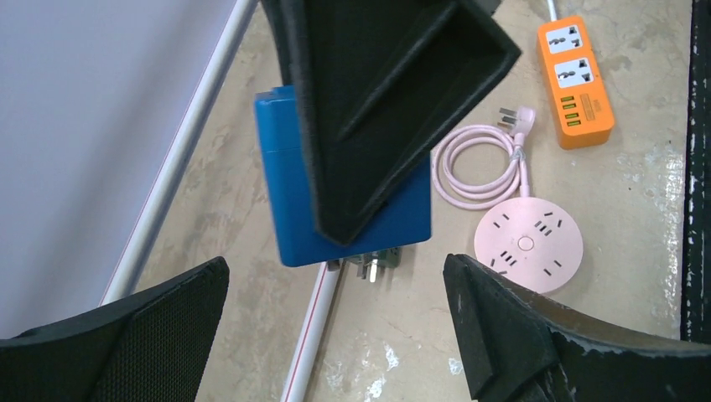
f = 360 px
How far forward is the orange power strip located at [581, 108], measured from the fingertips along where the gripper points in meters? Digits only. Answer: 0.250
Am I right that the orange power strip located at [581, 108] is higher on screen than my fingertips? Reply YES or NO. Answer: YES
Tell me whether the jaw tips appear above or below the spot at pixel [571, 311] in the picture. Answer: above
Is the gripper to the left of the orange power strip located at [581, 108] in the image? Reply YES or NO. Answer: YES
